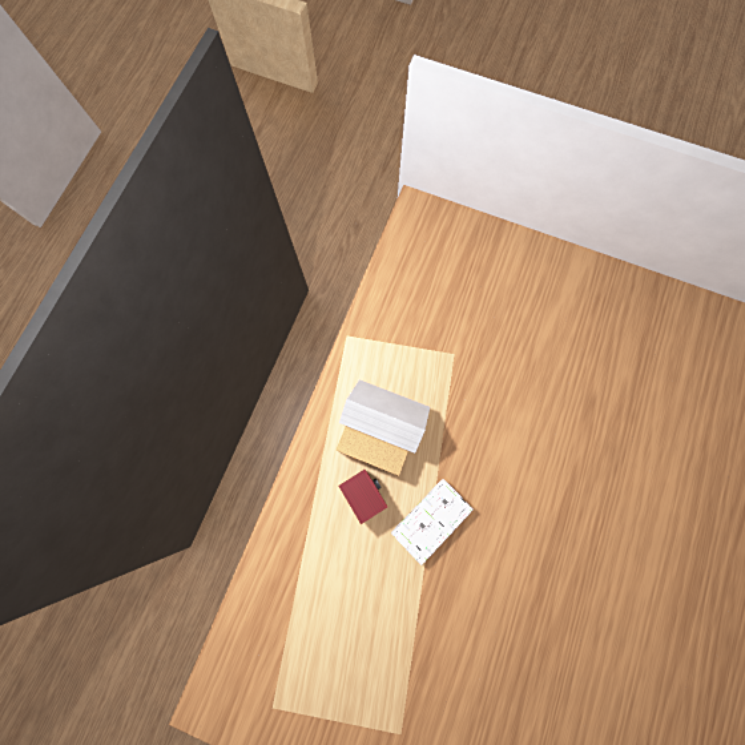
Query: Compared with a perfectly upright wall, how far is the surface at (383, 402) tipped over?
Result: 38°
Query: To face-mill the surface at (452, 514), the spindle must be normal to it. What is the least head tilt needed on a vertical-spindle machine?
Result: 0°
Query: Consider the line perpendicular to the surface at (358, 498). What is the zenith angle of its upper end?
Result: 0°
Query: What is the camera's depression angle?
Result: 77°
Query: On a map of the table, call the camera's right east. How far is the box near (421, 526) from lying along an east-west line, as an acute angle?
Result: 44°
